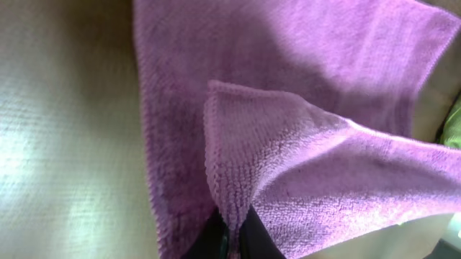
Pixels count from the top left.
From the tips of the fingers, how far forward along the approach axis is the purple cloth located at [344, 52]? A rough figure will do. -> 5 inches.
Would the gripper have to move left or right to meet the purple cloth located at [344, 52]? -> Right.
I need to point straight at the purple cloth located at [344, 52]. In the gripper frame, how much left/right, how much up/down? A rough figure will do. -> Right 4 inches; up 2 inches.
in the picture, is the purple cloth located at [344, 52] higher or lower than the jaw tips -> Higher.
